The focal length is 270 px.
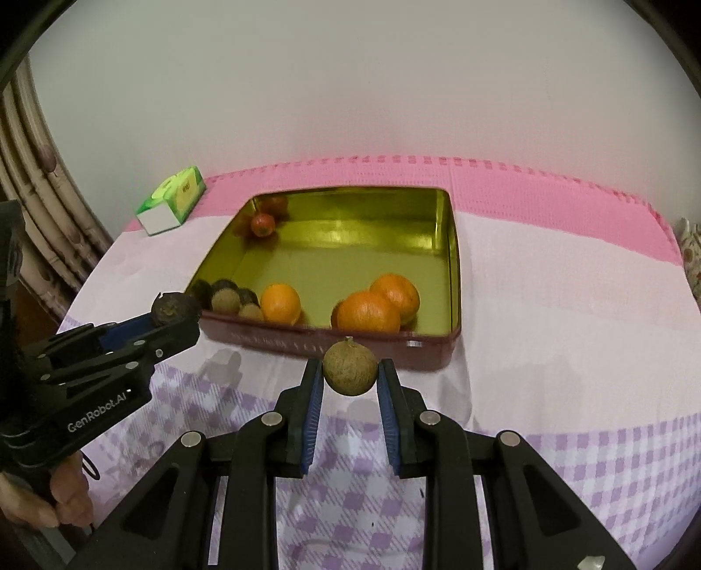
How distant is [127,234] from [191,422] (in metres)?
0.53

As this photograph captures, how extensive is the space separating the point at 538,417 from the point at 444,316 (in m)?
0.12

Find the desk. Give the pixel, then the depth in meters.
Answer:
[570, 351], 0.172 meters

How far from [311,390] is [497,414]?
0.14 meters

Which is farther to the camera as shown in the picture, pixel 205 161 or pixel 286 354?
pixel 205 161

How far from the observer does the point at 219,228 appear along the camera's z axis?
1.195 ft

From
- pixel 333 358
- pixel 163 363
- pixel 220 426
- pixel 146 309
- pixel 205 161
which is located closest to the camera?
pixel 333 358

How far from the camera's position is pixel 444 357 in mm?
174

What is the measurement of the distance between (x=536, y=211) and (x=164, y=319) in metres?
0.42

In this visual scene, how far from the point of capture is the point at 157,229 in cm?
40.4

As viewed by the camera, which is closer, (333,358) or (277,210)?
(333,358)

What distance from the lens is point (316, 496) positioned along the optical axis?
0.15 m

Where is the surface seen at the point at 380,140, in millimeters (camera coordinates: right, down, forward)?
(53, -261, 391)

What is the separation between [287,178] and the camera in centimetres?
41.8

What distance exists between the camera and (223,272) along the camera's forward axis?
0.901 feet

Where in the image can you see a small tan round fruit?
[349, 367]

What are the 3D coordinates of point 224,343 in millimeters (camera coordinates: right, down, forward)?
(-117, 43, 236)

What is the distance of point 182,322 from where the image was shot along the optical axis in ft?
0.47

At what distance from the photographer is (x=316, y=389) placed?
9.9cm
